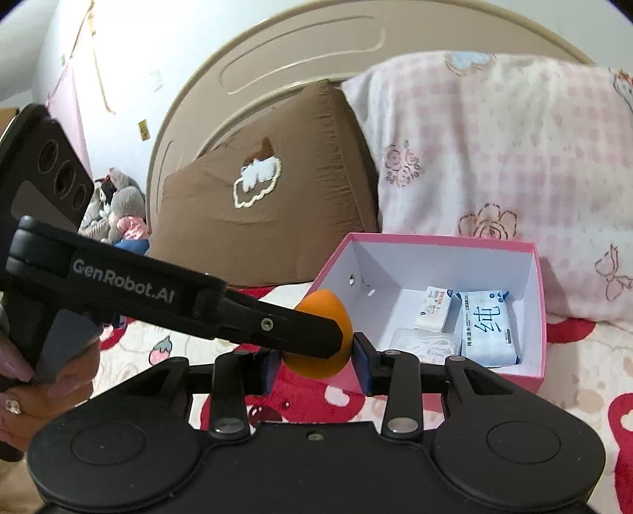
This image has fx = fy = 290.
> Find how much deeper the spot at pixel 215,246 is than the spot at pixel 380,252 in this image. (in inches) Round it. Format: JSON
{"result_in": 6}
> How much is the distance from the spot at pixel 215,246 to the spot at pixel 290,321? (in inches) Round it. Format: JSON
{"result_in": 22}
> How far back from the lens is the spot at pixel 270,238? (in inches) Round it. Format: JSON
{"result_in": 21}
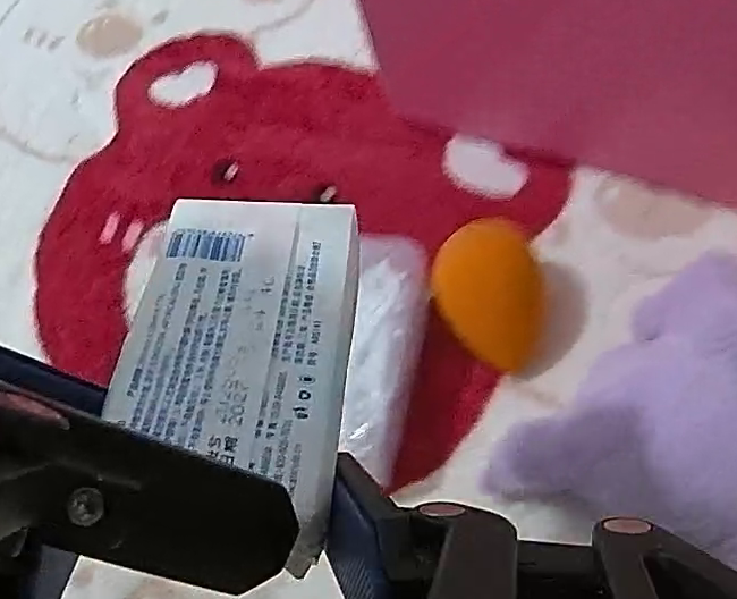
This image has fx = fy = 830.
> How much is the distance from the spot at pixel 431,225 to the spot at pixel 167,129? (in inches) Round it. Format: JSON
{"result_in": 6}
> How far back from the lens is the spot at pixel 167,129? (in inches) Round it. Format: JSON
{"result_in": 16}
